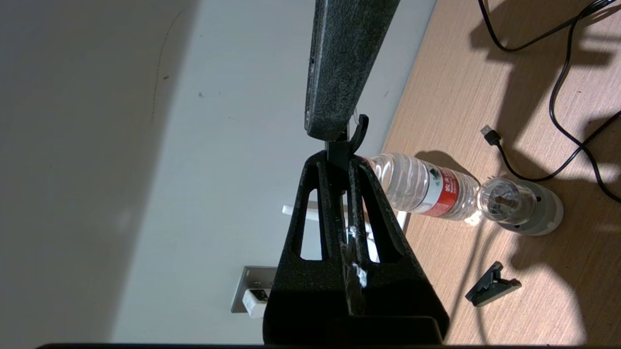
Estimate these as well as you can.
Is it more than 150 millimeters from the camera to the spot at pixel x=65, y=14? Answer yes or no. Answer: Yes
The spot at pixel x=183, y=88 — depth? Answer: About 40.5 centimeters from the camera.
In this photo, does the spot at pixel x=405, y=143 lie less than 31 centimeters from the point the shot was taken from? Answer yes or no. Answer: No
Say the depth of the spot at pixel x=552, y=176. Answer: 39.3 centimeters.
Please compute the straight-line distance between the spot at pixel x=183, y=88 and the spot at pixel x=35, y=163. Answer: Roughly 18.2 centimeters.
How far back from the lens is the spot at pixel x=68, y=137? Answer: About 36.1 centimeters.
